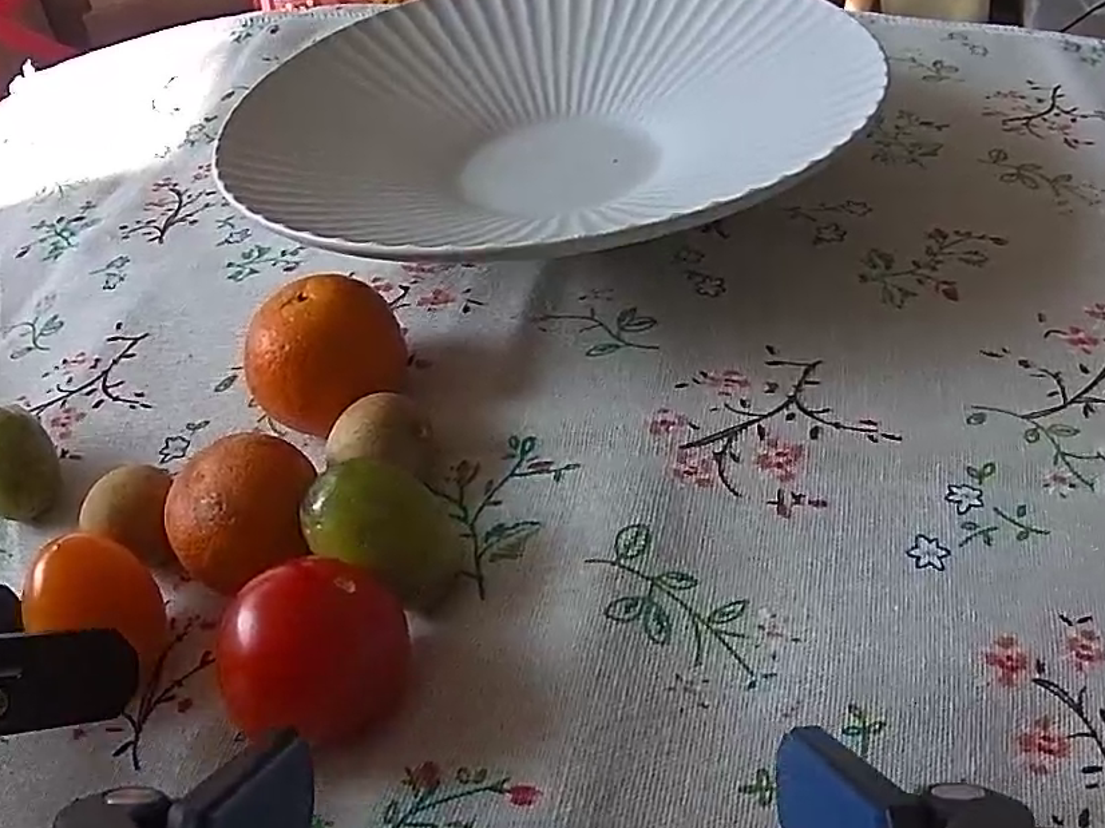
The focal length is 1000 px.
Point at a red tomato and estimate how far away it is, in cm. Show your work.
Location: (316, 641)
Opposite edges: (216, 650), (408, 650)
Size in the image = 408 − 216 = 192 px
Actual size ≈ 3.6 cm
Depth = focal length × actual size / size in the image = 1000 × 3.6 / 192 = 18.8 cm
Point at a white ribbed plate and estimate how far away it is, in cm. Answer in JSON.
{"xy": [531, 115], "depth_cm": 34.0}
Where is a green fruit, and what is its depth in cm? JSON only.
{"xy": [11, 459], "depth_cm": 23.8}
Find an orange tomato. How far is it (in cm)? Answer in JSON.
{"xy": [84, 579], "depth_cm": 19.1}
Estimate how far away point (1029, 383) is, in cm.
23.0
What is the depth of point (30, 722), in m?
0.164
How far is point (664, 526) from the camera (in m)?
0.212
